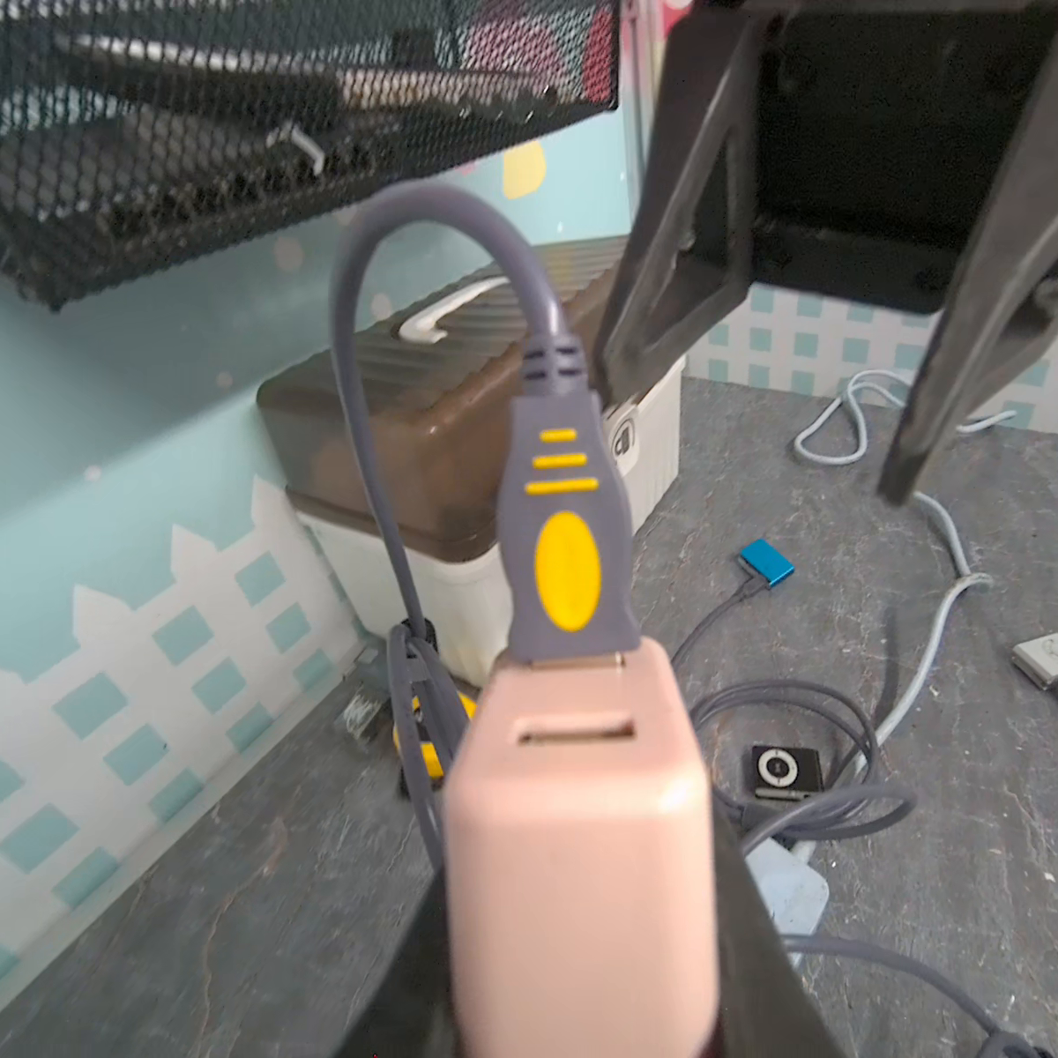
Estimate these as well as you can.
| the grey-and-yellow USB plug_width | 1.7cm. |
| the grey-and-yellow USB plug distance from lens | 7.7cm. |
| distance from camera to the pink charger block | 5.3cm. |
